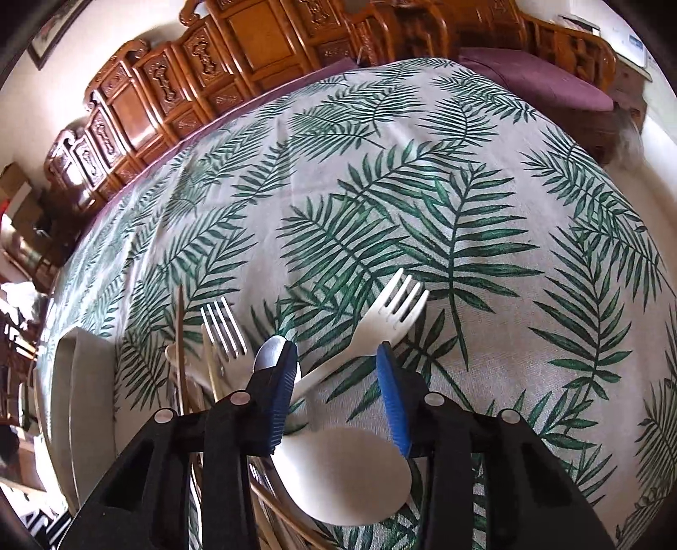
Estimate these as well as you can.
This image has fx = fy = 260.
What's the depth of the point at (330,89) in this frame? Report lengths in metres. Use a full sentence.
In this image, the depth of the point at (330,89) is roughly 0.318 m.
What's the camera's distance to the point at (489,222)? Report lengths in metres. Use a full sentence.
Seen from the camera, the point at (489,222) lies at a depth of 0.141 m.
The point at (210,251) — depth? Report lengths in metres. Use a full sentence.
Along the camera's viewing axis, the point at (210,251) is 0.211 m out.
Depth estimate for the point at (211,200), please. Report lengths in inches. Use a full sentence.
Looking through the camera, the point at (211,200) is about 10.1 in away.
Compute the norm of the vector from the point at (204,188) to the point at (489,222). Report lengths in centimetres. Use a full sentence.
Between the point at (204,188) and the point at (489,222), the distance is 30.7 cm.
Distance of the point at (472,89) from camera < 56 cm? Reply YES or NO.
YES.
